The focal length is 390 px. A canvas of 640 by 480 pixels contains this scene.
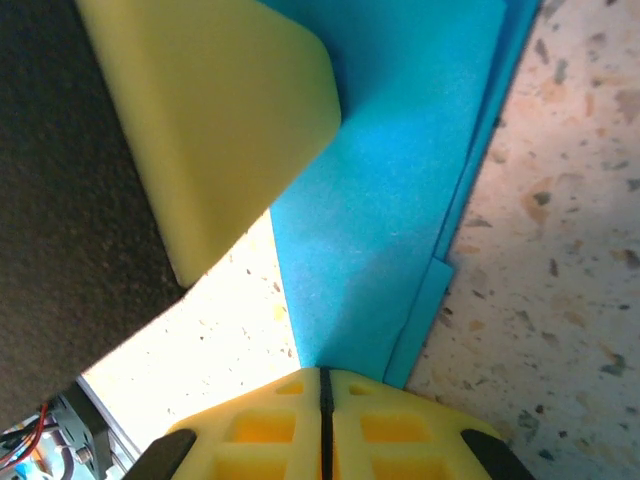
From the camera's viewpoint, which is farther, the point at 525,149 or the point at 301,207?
the point at 301,207

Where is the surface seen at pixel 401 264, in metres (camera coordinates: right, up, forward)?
(0.014, -0.004, 0.070)

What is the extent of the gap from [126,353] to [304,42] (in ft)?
0.579

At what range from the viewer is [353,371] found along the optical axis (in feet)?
0.282

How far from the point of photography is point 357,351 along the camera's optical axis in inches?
3.26

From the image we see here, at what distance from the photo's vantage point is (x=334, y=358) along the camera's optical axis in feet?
0.289

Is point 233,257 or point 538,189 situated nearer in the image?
point 538,189

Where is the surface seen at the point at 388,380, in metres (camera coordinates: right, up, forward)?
(0.014, -0.028, 0.081)

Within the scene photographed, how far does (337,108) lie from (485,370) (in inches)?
2.01

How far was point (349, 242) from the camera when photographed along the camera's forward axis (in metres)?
0.075

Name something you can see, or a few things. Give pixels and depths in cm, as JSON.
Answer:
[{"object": "folded layers", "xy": [400, 180], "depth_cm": 6.5}]

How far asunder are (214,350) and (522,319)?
3.81 inches

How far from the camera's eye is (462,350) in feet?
0.226

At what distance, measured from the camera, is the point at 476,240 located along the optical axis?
61mm

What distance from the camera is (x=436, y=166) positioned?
2.37 inches

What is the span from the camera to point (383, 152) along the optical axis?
6.5cm

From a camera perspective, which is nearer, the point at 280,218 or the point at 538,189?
the point at 538,189

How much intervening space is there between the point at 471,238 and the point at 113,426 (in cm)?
26.8
